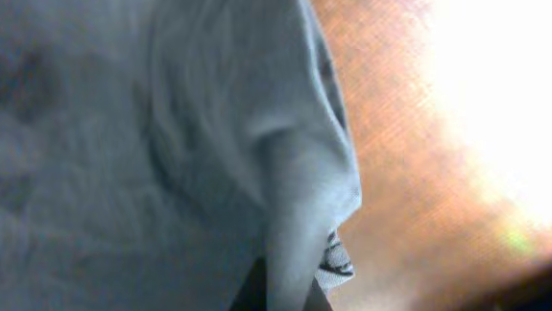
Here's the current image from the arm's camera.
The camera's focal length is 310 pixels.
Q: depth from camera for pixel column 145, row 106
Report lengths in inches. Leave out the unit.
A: 5.4
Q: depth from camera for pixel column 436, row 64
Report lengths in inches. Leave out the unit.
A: 5.5
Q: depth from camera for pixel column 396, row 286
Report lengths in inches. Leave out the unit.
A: 7.7
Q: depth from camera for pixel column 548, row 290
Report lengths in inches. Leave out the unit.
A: 7.2
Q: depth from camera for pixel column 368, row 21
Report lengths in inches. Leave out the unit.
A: 5.3
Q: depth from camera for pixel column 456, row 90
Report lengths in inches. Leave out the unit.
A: 5.7
